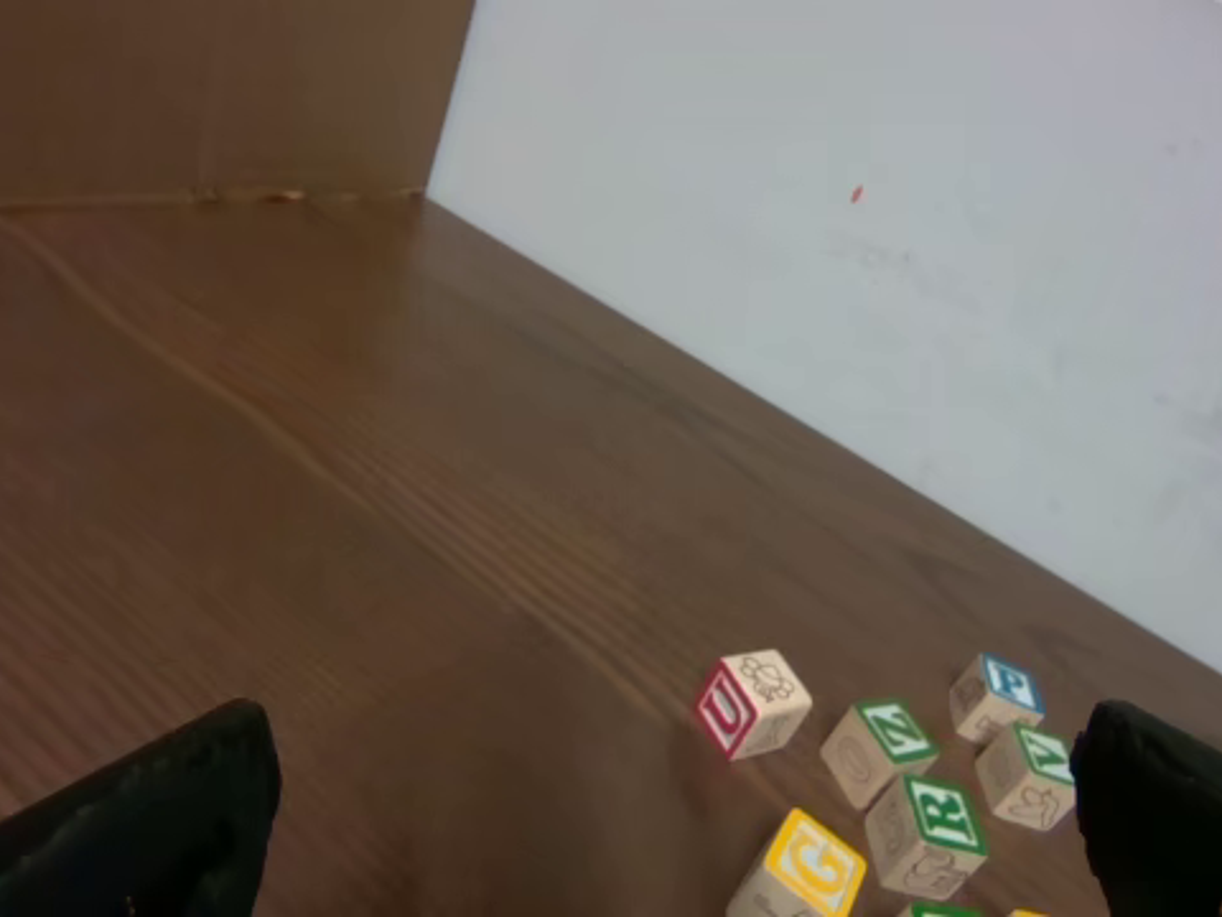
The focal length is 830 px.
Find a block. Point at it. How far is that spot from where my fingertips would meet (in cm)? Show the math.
Where the fingertips would meet: pixel (662, 752), depth ~ 9.5 cm
Block: pixel (752, 701), depth ~ 31.7 cm
Ahead = object depth - fingertip depth = 31.7 - 9.5 = 22.2 cm
Right of the fingertips ~ 3.2 cm
Down from the fingertips ~ 5.9 cm
Distance = sqrt(ahead**2 + right**2 + down**2) = sqrt(22.2**2 + 3.2**2 + 5.9**2) = 23.2 cm
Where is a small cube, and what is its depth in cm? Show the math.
Location: (877, 750)
Edges: (832, 774), (915, 723)
Apparent size = sqrt((915 - 832)**2 + (774 - 723)**2) = 97 px
True size ~ 4.0 cm
Distance from the camera = focal length * true size / apparent size = 830 * 4.0 / 97 = 34.2 cm
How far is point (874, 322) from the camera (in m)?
0.599
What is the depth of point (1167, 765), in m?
0.079
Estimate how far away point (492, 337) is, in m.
0.556
